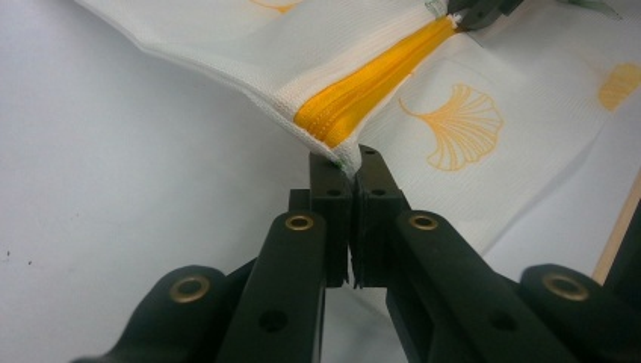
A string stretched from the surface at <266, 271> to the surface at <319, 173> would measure four centimetres.
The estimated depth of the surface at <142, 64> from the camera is sixteen centimetres.
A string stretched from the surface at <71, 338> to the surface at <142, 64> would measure twelve centimetres.
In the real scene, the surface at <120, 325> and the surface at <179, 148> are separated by seven centimetres, point to point.
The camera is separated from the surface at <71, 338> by ten centimetres.
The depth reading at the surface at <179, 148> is fourteen centimetres.
